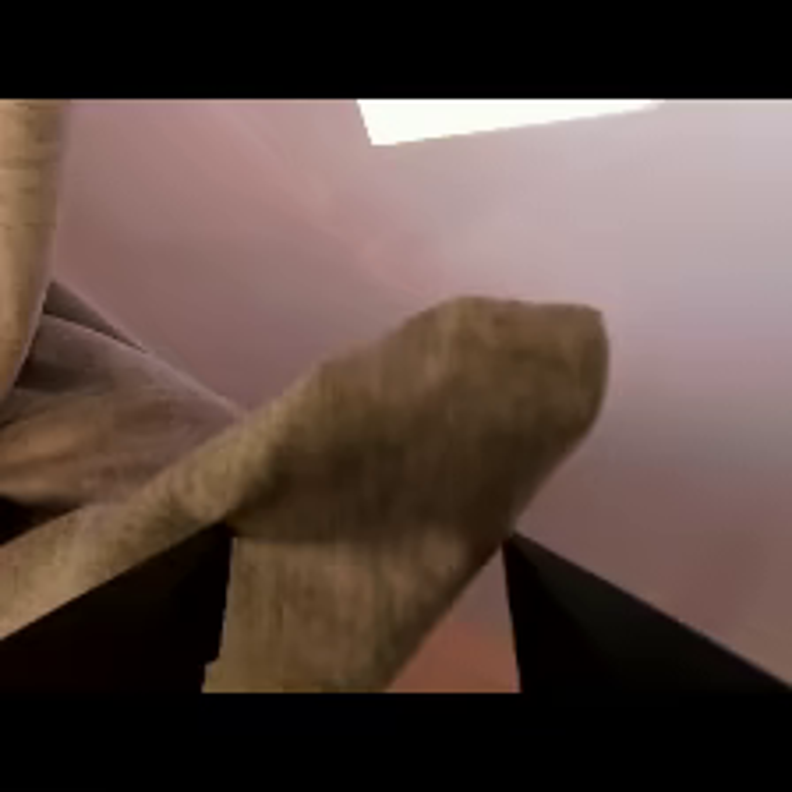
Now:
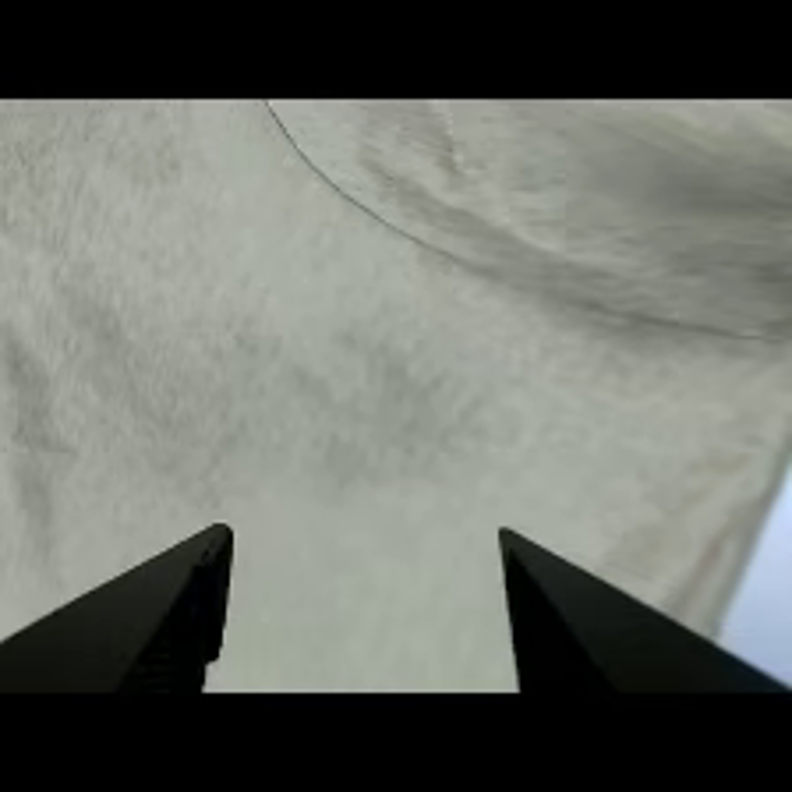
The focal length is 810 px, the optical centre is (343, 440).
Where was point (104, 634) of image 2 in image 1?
on the gripper
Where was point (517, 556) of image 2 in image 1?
on the gripper
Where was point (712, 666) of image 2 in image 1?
on the gripper
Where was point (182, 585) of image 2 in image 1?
on the gripper
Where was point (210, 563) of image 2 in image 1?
on the gripper
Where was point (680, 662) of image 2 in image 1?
on the gripper
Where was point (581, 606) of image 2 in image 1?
on the gripper
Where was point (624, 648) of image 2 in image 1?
on the gripper
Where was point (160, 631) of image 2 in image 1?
on the gripper
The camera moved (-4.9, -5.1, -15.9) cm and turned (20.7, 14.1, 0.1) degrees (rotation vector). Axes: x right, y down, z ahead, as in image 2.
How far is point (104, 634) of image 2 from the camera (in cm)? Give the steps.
Match in image 1: it moves with the camera, so can't triangulate
Estimated depth ~ 11.2 cm
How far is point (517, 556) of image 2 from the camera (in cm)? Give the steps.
Match in image 1: it moves with the camera, so can't triangulate
Estimated depth ~ 15.0 cm
